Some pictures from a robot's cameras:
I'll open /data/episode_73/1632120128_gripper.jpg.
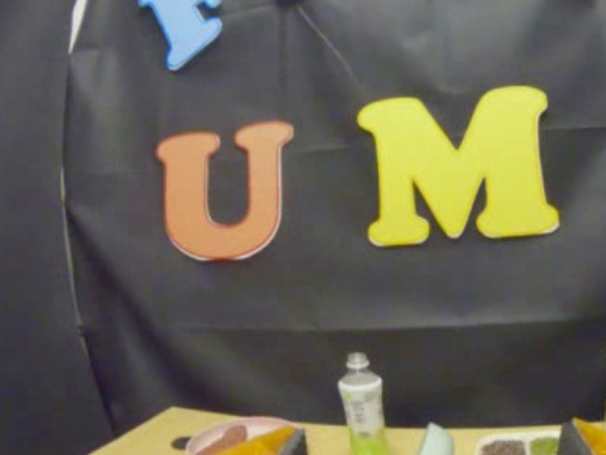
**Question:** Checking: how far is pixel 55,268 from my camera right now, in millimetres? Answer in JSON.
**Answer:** {"estimate_mm": 1064}

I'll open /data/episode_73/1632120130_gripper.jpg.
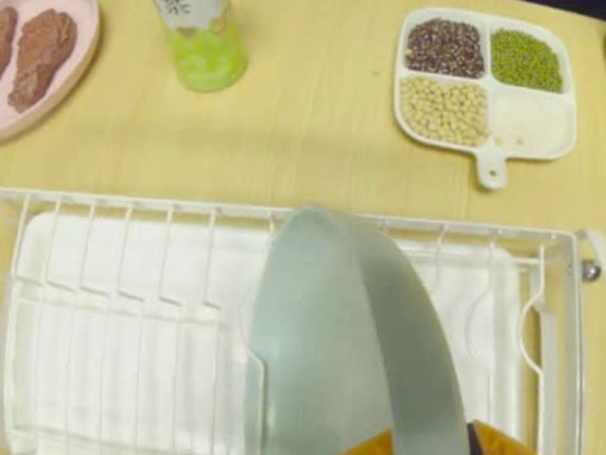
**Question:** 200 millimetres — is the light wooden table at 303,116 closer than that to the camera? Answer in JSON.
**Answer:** {"estimate": false}

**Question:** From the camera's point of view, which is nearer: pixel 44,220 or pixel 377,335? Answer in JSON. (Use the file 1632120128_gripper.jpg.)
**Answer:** {"estimate": "pixel 377,335"}

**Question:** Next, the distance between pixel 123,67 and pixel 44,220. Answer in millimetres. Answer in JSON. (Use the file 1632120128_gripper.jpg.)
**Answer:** {"estimate_mm": 451}

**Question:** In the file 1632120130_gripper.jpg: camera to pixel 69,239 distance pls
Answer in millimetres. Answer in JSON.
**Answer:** {"estimate_mm": 367}

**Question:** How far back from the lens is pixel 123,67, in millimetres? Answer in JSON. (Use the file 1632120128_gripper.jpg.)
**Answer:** {"estimate_mm": 1137}

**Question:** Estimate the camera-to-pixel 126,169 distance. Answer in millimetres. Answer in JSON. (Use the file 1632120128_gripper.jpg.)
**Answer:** {"estimate_mm": 1100}

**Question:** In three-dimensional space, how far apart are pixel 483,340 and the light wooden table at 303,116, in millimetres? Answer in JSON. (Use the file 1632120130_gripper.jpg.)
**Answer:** {"estimate_mm": 254}

